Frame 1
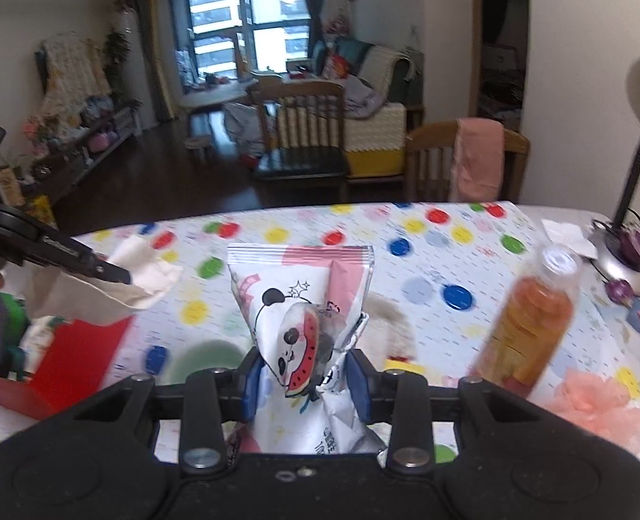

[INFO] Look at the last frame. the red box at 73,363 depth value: 12.4 inches.
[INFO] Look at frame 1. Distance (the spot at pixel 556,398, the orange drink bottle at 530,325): 3.3 inches.
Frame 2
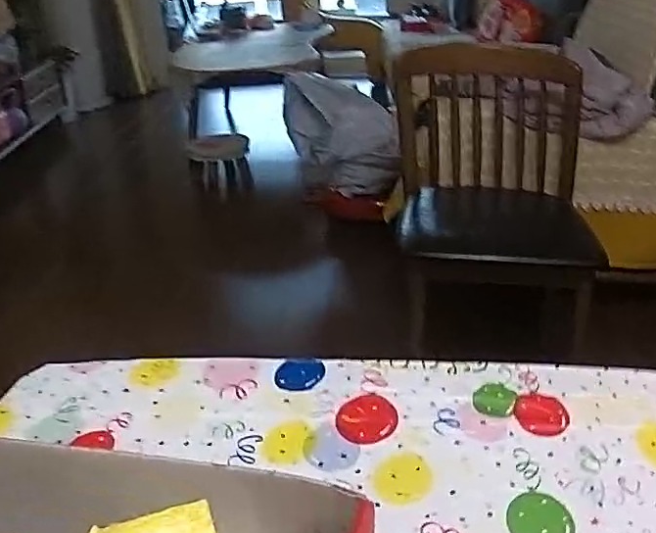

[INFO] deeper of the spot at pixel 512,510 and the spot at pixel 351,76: The spot at pixel 351,76.
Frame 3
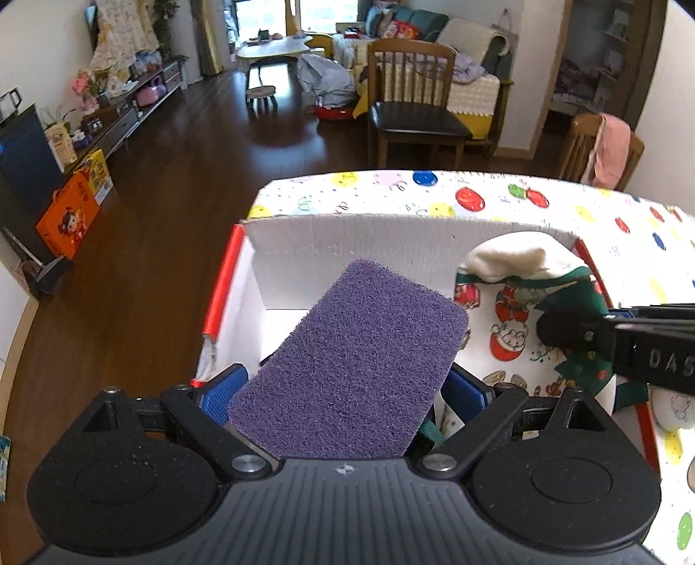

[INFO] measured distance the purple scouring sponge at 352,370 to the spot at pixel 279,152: 80.3 inches.
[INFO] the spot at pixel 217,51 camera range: 130.8 inches.
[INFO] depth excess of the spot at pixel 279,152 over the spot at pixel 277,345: 64.0 inches.
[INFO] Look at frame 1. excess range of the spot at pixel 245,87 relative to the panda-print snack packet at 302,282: 125.1 inches.
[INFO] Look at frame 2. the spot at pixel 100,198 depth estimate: 119.1 inches.
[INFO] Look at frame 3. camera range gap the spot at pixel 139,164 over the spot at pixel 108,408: 73.8 inches.
